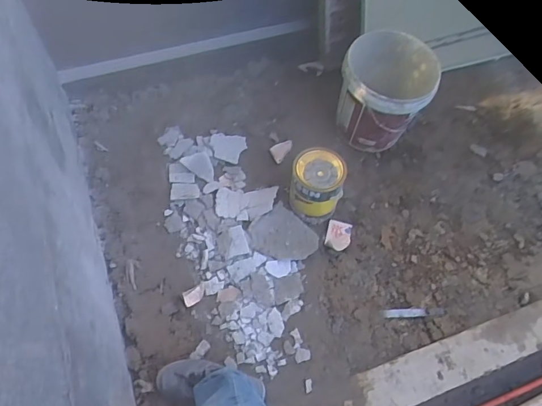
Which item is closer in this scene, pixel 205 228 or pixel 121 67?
pixel 205 228

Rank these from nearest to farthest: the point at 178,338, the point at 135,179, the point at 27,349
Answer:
the point at 27,349, the point at 178,338, the point at 135,179

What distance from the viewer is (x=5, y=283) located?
0.587 metres

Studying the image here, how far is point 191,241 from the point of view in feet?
4.436

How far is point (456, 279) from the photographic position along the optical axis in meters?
1.329

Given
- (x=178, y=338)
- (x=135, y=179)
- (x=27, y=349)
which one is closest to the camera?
(x=27, y=349)

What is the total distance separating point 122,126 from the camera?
1.517m

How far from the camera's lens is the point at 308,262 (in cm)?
133.7

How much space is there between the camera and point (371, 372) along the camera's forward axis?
4.015 feet

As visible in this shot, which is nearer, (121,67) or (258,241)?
(258,241)

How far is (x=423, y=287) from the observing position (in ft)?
4.373

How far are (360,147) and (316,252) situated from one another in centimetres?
38.4

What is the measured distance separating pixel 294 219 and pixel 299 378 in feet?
1.536

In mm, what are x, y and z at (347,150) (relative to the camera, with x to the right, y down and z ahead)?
(255, -174, 1470)

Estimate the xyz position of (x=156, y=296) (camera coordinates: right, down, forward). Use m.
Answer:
(-0.334, 0.272, 1.292)

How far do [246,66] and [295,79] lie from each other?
0.185 m

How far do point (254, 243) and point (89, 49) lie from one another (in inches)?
33.66

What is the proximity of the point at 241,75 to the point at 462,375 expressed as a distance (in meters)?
1.209

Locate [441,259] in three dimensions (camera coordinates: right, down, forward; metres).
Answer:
(0.526, 0.174, 1.361)

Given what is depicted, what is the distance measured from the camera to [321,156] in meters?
1.270

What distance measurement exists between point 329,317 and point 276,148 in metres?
0.570

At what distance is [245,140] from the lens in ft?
4.951
